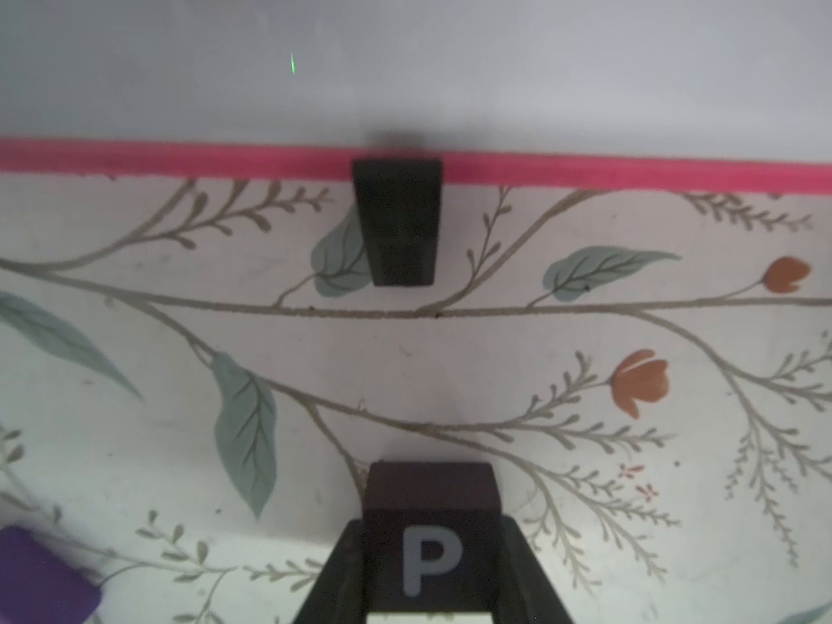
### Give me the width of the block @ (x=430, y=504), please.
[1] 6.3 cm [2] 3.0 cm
2

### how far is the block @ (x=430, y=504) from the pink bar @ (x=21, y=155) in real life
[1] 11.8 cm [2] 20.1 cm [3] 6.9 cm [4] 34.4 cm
1

